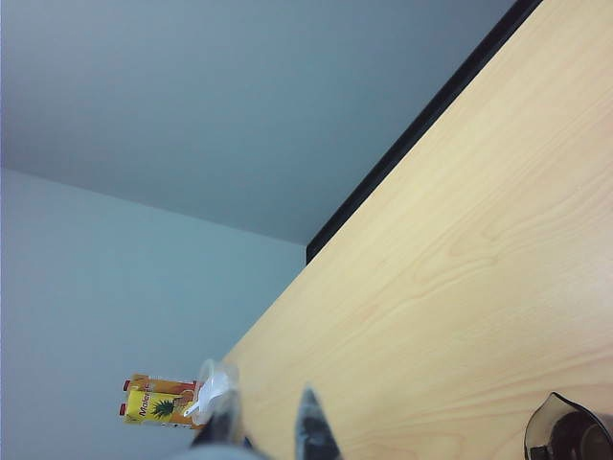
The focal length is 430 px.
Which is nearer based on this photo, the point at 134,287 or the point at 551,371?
the point at 551,371

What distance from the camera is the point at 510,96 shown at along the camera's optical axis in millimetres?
459

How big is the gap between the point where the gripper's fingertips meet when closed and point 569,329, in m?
0.32

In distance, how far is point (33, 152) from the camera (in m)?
2.09

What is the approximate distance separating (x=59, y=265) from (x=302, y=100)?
1.34m

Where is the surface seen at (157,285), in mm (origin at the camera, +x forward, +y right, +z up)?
(2182, -772, -282)

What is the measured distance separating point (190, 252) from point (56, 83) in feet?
3.30

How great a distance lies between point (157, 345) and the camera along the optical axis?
2007 mm

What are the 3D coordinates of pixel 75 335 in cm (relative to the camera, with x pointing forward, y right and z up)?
(187.2, -101.2, -45.8)

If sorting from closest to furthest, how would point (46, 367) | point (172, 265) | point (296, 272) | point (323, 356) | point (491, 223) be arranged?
point (491, 223)
point (323, 356)
point (46, 367)
point (172, 265)
point (296, 272)

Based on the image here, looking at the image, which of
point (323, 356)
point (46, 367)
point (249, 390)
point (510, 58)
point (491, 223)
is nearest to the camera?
point (491, 223)

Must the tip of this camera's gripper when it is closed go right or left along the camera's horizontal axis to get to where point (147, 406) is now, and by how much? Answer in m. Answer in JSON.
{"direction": "left", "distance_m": 0.415}

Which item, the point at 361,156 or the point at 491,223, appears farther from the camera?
the point at 361,156

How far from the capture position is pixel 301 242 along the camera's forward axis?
8.955 ft

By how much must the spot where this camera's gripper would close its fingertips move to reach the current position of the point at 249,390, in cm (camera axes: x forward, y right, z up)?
(91.3, -13.5, -33.7)

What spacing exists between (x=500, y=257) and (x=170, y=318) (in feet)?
6.38

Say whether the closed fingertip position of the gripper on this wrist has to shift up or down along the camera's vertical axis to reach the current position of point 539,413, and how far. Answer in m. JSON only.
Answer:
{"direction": "down", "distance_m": 0.078}

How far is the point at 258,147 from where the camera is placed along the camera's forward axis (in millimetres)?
2086

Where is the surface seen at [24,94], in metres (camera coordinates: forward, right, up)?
(1.836, -1.210, 0.564)

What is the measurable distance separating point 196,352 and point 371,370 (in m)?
1.67

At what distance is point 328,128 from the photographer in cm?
200.9

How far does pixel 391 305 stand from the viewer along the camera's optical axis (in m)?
0.56

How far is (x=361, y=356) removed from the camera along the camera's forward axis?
23.58 inches

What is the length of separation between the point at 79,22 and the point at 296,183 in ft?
3.82

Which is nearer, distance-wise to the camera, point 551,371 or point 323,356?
point 551,371

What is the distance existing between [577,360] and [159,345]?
1963 millimetres

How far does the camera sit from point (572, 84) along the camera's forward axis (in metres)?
0.39
